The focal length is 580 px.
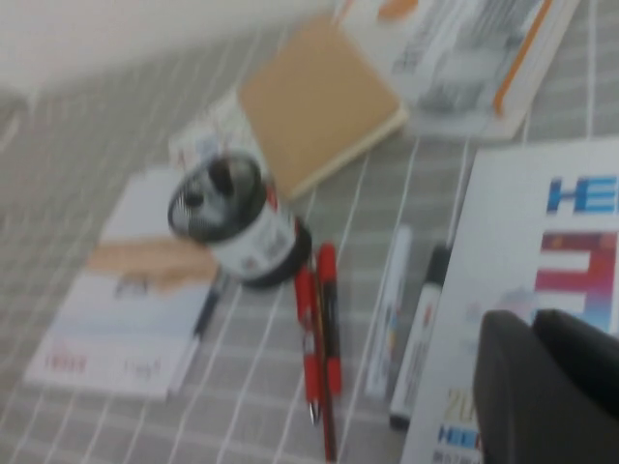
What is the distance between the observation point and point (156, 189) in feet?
2.313

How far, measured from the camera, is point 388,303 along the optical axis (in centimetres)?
45.1

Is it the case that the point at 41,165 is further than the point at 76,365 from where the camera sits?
Yes

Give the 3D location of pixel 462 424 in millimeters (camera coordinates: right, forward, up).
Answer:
(99, 364, -115)

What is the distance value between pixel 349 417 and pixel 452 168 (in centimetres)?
23.2

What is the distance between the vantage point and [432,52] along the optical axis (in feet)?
1.950

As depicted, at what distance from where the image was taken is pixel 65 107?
102.7 cm

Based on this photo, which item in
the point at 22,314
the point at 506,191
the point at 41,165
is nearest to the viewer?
the point at 506,191

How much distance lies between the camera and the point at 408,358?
0.408m

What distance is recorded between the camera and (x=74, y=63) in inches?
40.74

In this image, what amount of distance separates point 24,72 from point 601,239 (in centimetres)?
104.7

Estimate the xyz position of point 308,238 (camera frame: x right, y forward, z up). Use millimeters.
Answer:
(6, 526, 0)

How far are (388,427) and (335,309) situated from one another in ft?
0.346

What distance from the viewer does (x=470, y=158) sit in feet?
1.652

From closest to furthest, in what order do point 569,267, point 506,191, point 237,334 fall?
point 569,267
point 506,191
point 237,334

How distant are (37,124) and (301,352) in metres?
0.795

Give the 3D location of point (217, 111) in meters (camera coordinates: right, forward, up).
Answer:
(-0.103, 0.711, 0.155)

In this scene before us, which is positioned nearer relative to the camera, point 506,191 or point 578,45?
point 506,191

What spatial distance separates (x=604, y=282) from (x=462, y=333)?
9.4 cm

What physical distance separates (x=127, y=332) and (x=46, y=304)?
15.5cm

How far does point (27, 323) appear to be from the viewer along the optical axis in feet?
2.211

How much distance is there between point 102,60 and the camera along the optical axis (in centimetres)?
101.0

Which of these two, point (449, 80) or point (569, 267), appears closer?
point (569, 267)
